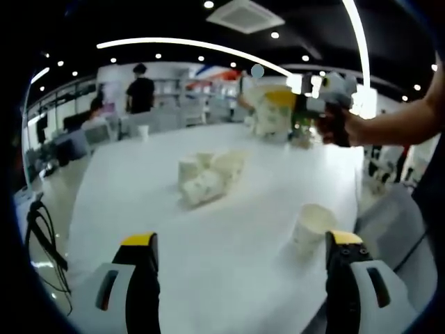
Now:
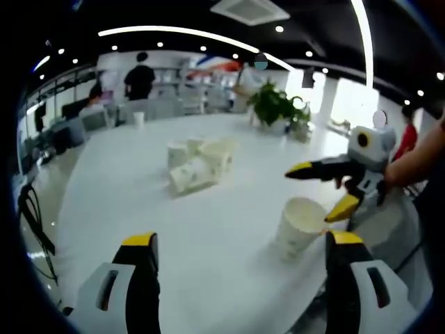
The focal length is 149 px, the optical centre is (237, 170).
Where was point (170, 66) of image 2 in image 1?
[169, 77]
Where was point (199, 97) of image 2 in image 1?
[201, 107]
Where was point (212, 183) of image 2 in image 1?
[223, 194]
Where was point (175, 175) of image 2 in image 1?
[188, 189]
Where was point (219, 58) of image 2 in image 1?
[217, 68]
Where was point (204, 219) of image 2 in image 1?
[219, 230]
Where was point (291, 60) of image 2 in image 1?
[288, 66]
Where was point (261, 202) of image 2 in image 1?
[272, 210]
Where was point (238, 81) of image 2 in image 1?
[240, 90]
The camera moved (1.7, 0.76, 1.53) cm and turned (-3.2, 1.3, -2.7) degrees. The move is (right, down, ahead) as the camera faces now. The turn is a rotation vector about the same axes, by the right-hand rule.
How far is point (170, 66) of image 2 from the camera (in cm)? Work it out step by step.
Same point in image 1: (169, 77)
Lens distortion: too large to triangulate
Depth by eye ≈ 360.3 cm
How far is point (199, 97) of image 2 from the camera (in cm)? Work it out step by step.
Same point in image 1: (201, 107)
Lens distortion: too large to triangulate
Depth by eye ≈ 276.8 cm
